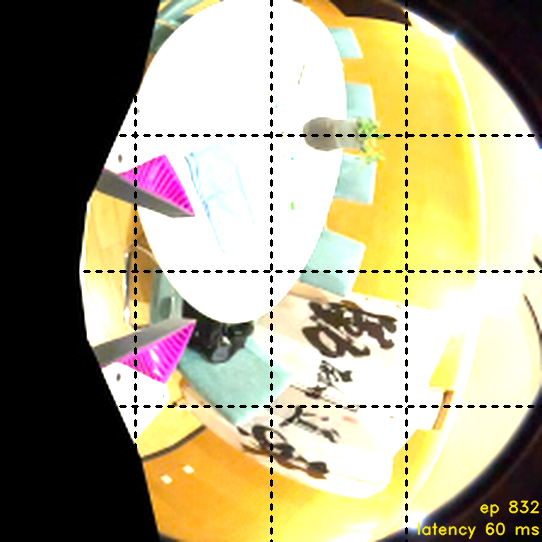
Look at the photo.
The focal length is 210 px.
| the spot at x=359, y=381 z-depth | 4.6 feet |
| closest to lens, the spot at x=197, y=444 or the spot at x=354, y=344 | The spot at x=354, y=344 |
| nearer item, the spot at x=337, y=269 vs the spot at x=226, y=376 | The spot at x=226, y=376 |
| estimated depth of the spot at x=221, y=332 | 2.9 feet |
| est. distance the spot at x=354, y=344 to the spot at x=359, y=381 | 1.0 feet |
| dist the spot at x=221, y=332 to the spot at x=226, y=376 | 0.7 feet |
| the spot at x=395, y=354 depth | 4.5 feet |
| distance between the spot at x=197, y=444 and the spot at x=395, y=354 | 8.3 feet |
